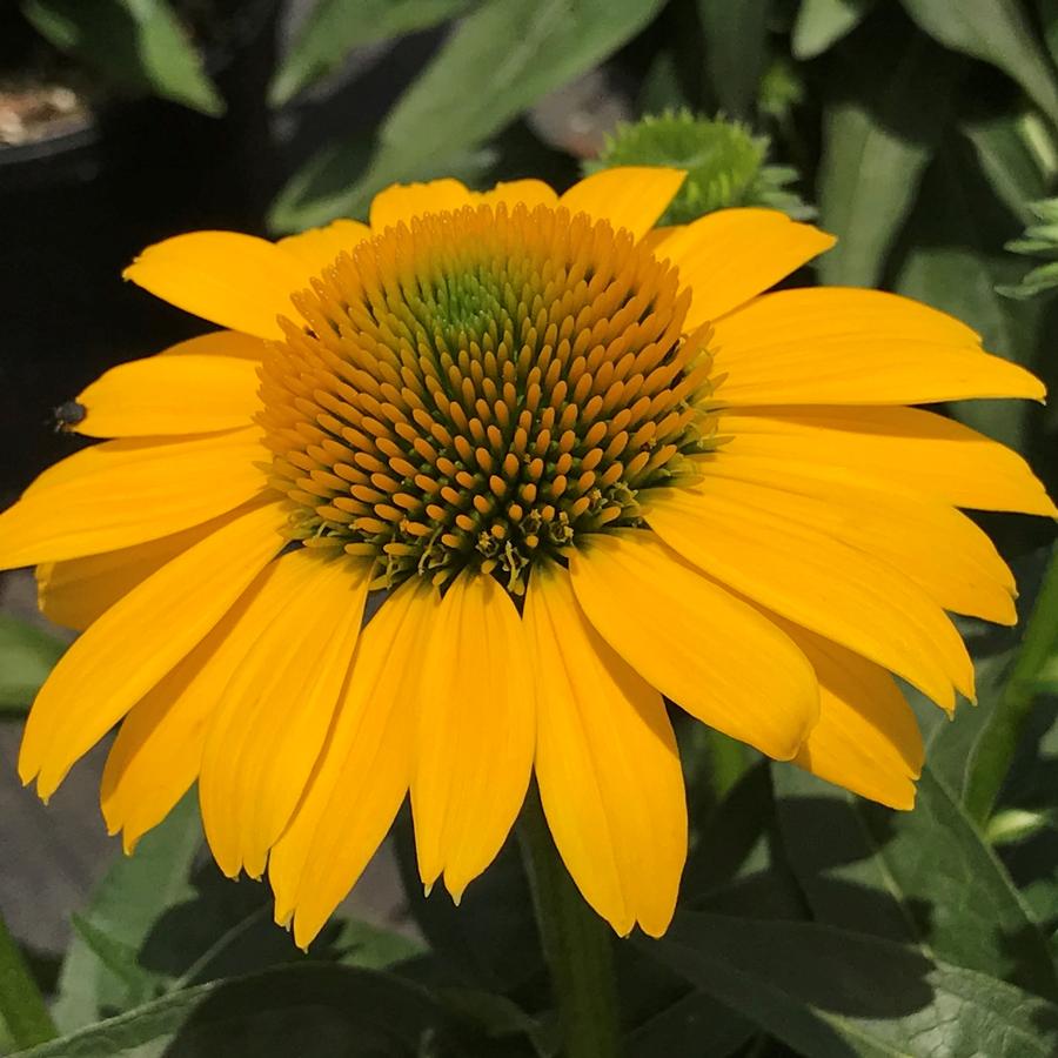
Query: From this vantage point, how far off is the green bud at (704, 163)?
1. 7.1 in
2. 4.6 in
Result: 1
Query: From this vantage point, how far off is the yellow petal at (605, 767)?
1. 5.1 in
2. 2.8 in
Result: 1
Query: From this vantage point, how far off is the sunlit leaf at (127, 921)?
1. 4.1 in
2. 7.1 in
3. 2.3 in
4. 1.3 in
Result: 2
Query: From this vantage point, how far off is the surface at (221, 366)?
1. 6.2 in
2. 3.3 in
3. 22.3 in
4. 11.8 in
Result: 1
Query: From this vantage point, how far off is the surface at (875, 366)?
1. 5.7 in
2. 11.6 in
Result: 1
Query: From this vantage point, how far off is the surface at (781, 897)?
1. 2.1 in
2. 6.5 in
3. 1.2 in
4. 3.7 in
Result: 2
